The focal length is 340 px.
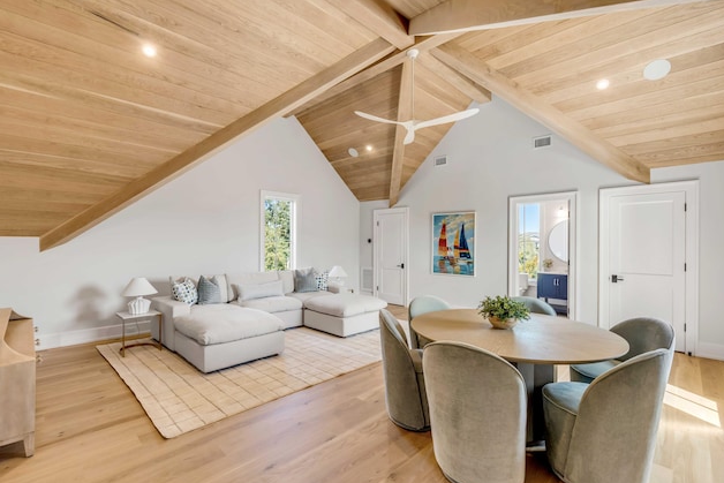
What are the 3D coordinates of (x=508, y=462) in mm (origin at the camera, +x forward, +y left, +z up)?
(1709, -744, -1123)

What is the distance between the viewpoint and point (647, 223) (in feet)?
14.6

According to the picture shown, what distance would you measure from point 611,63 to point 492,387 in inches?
131

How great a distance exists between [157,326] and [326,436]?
121 inches

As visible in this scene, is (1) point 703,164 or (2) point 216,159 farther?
(2) point 216,159

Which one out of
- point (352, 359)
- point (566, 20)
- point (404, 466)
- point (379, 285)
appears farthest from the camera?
point (379, 285)

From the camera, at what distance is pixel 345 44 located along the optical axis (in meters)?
3.22

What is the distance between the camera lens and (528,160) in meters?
5.38

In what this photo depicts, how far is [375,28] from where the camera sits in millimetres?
2867

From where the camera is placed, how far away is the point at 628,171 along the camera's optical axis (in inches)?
171

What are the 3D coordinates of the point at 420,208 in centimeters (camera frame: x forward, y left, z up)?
(683, -117, 67)

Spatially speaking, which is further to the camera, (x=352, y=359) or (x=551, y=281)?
(x=551, y=281)

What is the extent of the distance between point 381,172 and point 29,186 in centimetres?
515

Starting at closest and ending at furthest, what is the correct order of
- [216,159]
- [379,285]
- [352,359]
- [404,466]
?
[404,466]
[352,359]
[216,159]
[379,285]

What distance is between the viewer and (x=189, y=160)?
138 inches

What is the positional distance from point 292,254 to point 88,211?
339 centimetres

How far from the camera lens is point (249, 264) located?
234 inches

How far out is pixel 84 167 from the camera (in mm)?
3233

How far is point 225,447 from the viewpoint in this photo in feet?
7.14

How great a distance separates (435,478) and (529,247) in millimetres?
6301

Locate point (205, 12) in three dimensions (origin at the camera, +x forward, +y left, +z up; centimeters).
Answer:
(246, 114, 167)

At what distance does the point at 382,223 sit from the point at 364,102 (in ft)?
9.16

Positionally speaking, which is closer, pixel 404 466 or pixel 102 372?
pixel 404 466
